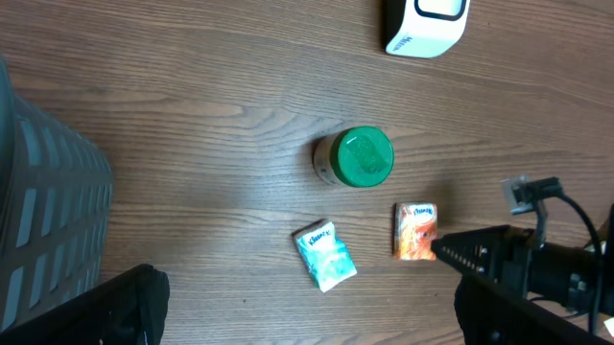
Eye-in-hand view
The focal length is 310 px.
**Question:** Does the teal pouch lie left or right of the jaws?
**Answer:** right

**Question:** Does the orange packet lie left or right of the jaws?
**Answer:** right

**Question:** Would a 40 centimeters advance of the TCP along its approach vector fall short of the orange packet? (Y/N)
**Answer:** N

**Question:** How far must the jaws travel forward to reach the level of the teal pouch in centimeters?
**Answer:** about 22.0 centimeters

